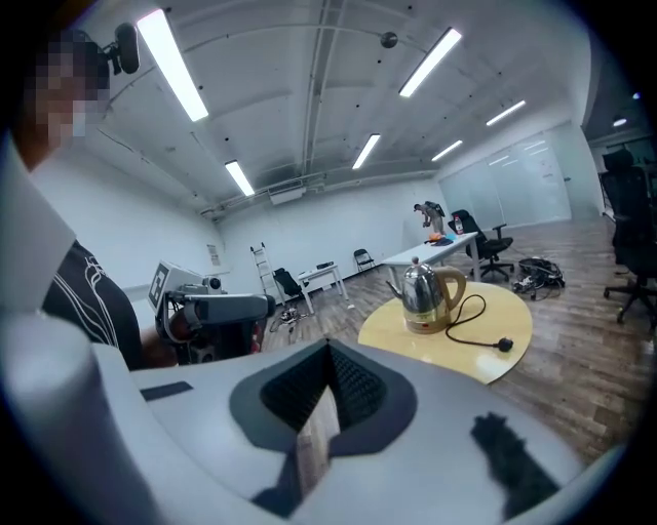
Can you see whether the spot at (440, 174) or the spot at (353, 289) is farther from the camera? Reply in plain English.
The spot at (440, 174), by depth.
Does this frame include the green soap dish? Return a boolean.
False
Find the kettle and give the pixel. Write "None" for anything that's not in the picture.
(425, 289)
